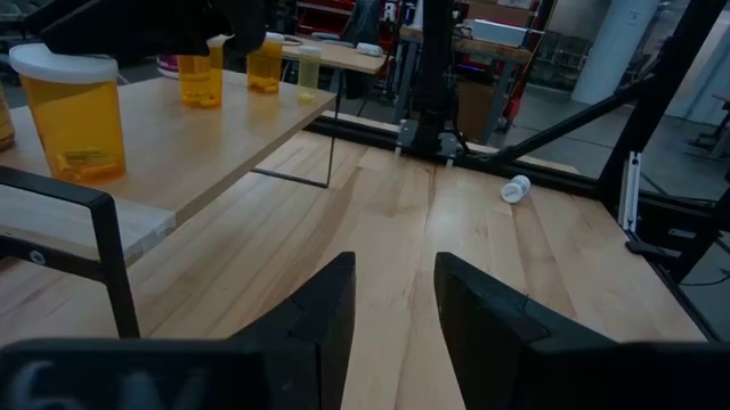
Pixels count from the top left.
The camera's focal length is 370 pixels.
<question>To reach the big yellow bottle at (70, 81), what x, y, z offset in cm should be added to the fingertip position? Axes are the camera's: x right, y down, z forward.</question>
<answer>(-16.2, -8.4, 7.7)</answer>
